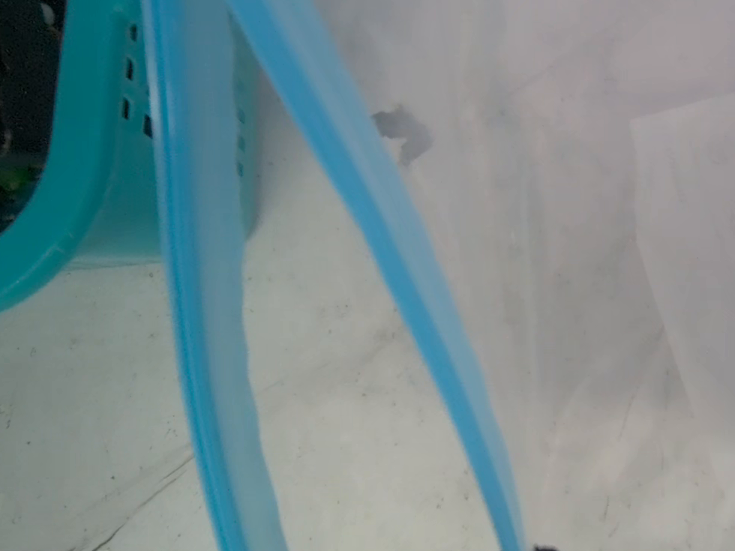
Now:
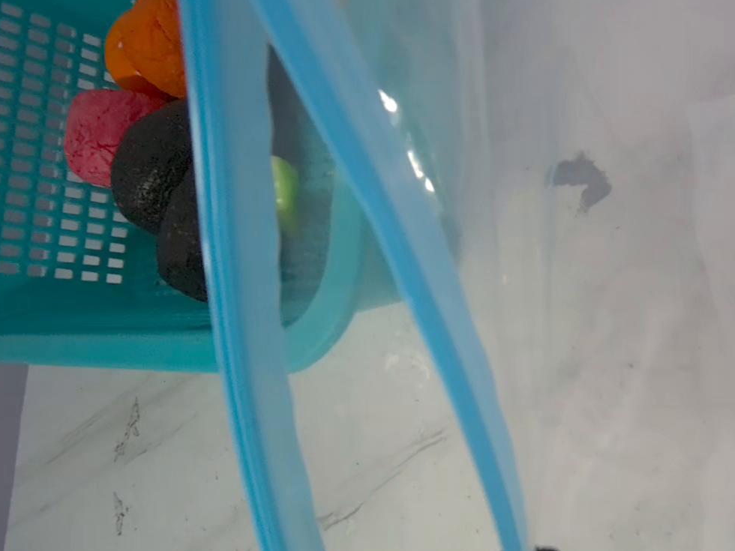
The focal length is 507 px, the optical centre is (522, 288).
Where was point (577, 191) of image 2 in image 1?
[397, 143]
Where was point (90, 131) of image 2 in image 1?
out of view
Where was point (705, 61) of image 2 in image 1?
[524, 22]
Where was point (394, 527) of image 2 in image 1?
[167, 549]
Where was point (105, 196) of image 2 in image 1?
out of view
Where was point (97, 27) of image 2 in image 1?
out of view
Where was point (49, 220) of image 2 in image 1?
out of view
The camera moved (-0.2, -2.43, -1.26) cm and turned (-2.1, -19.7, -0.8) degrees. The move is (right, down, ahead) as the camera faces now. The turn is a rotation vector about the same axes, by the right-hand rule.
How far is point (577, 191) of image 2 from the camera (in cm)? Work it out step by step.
Match in image 1: (397, 143)
Lens distortion: small, but non-square pixels can throw off triangulation
Depth by eye ≈ 23.0 cm
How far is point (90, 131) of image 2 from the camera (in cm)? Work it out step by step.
Match in image 1: out of view, so can't triangulate
Depth by eye ≈ 31.9 cm
